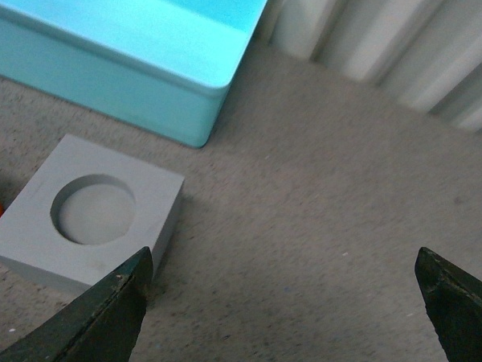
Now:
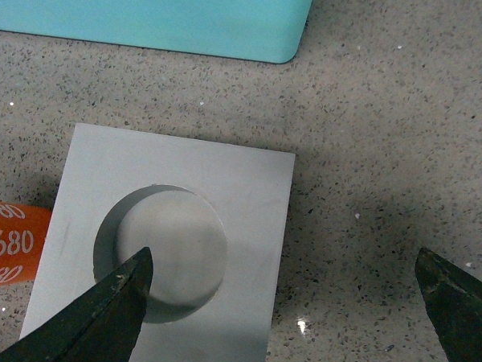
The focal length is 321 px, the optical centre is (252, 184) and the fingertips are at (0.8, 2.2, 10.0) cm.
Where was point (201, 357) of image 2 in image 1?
[102, 266]
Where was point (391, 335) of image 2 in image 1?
[228, 328]
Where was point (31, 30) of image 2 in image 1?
[32, 84]
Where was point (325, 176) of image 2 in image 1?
[206, 218]
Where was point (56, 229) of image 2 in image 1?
[33, 183]
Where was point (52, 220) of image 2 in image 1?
[32, 178]
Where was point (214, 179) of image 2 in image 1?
[138, 179]
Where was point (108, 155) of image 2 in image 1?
[80, 154]
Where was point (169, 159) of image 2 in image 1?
[116, 164]
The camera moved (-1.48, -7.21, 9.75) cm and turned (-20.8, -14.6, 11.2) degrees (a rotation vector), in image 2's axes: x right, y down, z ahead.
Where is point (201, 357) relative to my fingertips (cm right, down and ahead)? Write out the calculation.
Match in image 1: (102, 266)
Lens distortion: small
Without the rotation = (102, 266) rotated by (20.8, 14.6, -11.2) degrees = (202, 163)
Shift in y = 163 − 357 = -194 px
Pixels from centre = 163 − 184 = -21 px
Depth = (focal length × move down − pixels from centre × move ahead) ÷ shift = (321 × (-7.21) − (-21) × 9.75) ÷ (-194) = (-2314.41 − (-204.75)) ÷ (-194) = -2109.66 ÷ (-194) = 10.9 cm
Right of the camera = (x − centre x) × depth ÷ focal length = (201 − 252) × 10.9 ÷ 321 = -1.7 cm
Down from the camera = (y − centre y) × depth ÷ focal length = (357 − 184) × 10.9 ÷ 321 = 5.9 cm
From the fingertips = (right, down, depth) − fingertips = (-1.7, 5.9, 10.9) − (0.8, 2.2, 10.0) = (-2.5, 3.7, 0.9) cm
Is that point where the fingertips would close? no
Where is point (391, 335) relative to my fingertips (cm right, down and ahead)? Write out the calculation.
Match in image 1: (228, 328)
Lens distortion: small
Without the rotation = (228, 328) rotated by (20.8, 14.6, -11.2) degrees = (325, 199)
Shift in y = 199 − 335 = -136 px
Pixels from centre = 199 − 184 = 15 px
Depth = (focal length × move down − pixels from centre × move ahead) ÷ shift = (321 × (-7.21) − 15 × 9.75) ÷ (-136) = (-2314.41 − 146.25) ÷ (-136) = -2460.66 ÷ (-136) = 18.1 cm
Right of the camera ≈ 8.0 cm
Down from the camera ≈ 8.6 cm
From the fingertips = (right, down, depth) − fingertips = (8.0, 8.6, 18.1) − (0.8, 2.2, 10.0) = (7.2, 6.4, 8.1) cm
Is that point where the fingertips would close? no
